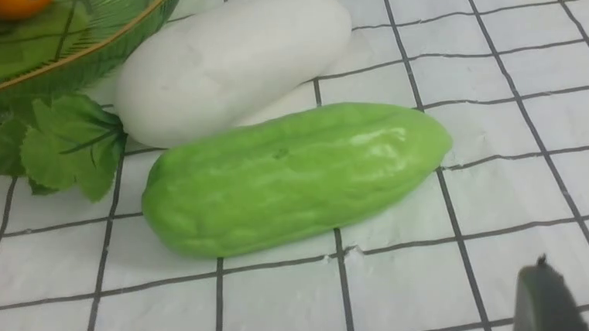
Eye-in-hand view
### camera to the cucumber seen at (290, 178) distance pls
Approximately 26 cm

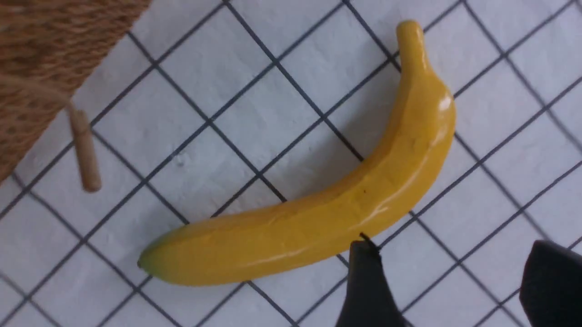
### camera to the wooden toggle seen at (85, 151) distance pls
Approximately 23 cm

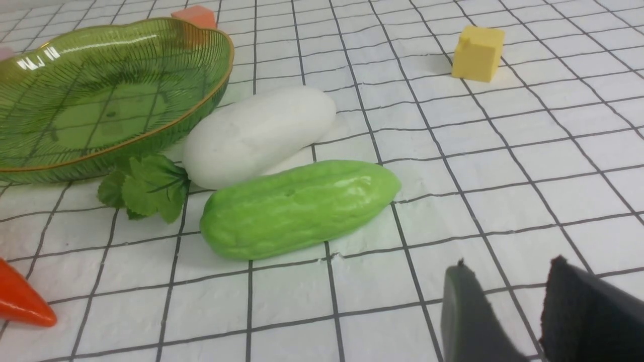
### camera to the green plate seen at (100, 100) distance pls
Approximately 45 cm

